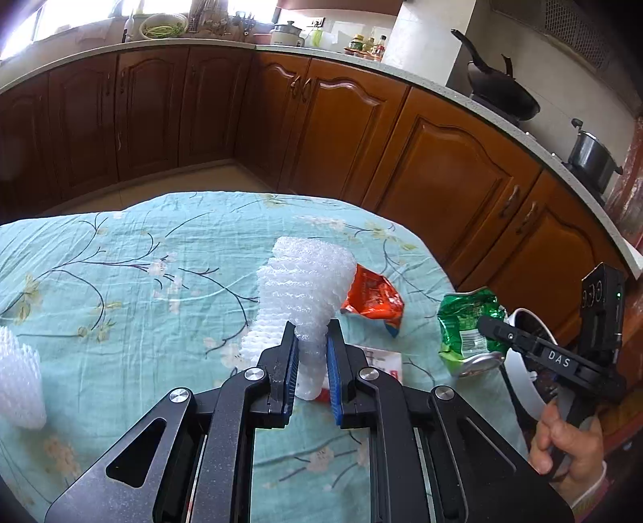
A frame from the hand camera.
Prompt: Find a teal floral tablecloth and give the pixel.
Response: (121, 282)

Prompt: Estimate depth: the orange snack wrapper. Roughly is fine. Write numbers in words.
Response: two hundred twenty-one millimetres

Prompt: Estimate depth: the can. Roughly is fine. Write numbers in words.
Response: one hundred eighty-five millimetres

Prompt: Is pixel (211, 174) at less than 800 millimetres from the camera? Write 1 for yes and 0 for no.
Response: 0

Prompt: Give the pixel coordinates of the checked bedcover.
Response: not in this picture

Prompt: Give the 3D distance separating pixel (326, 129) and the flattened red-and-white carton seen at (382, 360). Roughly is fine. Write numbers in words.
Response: eight hundred seventy-four millimetres

